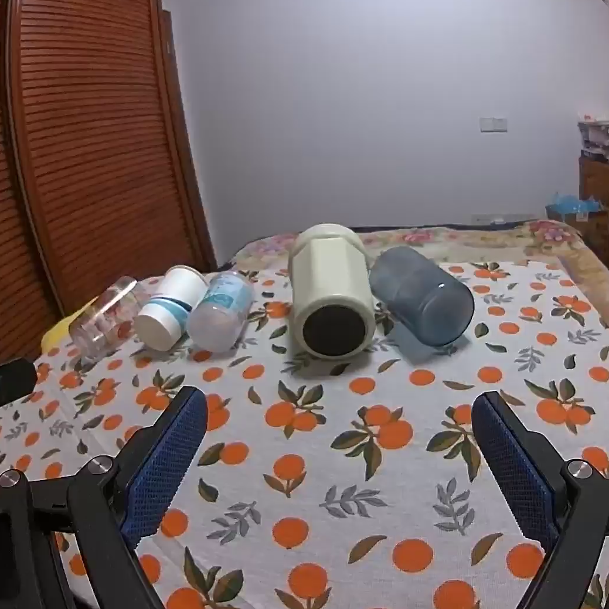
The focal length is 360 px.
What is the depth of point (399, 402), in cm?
26.0
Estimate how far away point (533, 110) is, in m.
1.773
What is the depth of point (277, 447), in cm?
23.3
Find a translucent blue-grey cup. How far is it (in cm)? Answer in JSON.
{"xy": [422, 296], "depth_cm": 29.9}
